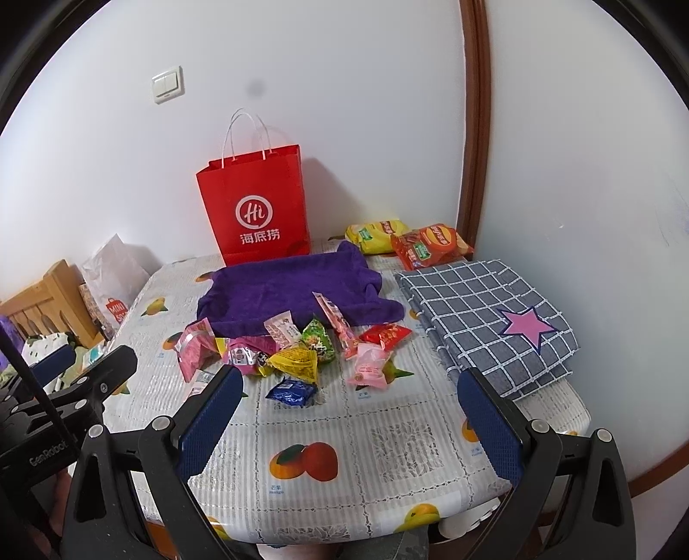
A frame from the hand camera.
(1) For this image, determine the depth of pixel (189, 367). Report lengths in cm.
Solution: 36.6
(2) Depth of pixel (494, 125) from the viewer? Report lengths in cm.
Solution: 52.2
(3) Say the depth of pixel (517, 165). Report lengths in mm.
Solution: 495
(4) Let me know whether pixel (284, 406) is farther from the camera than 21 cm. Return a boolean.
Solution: True
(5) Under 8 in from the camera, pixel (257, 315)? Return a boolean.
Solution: False
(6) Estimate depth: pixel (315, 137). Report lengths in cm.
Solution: 57.6
